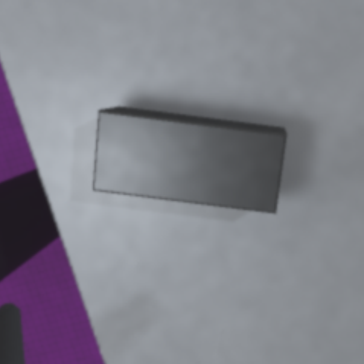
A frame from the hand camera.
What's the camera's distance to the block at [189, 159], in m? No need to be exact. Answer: The camera is 0.21 m from the block at [189, 159].
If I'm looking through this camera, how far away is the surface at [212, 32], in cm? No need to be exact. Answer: Maybe 22 cm.
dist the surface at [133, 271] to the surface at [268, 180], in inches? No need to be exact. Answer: I'd say 4 in.
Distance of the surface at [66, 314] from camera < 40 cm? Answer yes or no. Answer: No.
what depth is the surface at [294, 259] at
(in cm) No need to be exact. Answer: Somewhere near 24 cm.
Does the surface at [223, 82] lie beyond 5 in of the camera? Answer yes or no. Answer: Yes.
